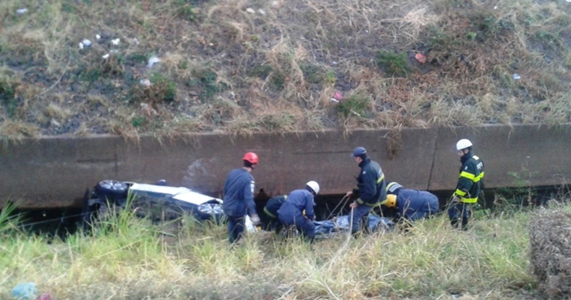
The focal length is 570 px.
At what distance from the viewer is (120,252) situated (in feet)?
18.4

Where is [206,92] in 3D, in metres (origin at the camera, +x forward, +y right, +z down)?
(10.37, -1.43, -1.05)

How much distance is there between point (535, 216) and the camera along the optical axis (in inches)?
176

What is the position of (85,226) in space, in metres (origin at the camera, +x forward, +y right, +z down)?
(8.03, -2.81, 1.08)

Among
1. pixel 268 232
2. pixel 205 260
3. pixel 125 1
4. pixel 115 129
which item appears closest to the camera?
pixel 205 260

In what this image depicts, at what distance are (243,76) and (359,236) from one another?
5123mm

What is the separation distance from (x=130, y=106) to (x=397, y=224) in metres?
5.18

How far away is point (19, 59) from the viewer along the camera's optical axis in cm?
1019

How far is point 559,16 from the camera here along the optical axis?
42.1ft

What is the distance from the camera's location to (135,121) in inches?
373

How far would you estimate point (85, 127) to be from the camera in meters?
9.29

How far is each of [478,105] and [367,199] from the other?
395cm

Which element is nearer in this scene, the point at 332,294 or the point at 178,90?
the point at 332,294

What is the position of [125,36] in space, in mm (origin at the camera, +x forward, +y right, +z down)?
(10807, -3021, -2138)

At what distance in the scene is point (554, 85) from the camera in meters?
11.5

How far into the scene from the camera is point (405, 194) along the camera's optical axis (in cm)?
863

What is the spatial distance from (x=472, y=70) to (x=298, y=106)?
12.3 ft

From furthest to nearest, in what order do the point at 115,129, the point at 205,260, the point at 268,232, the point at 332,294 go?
1. the point at 115,129
2. the point at 268,232
3. the point at 205,260
4. the point at 332,294

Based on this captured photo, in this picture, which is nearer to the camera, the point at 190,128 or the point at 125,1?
the point at 190,128

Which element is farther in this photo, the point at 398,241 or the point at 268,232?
the point at 268,232

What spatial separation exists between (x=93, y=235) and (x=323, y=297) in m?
3.37

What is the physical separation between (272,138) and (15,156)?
4.13m

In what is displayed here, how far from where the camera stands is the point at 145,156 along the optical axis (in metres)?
9.42
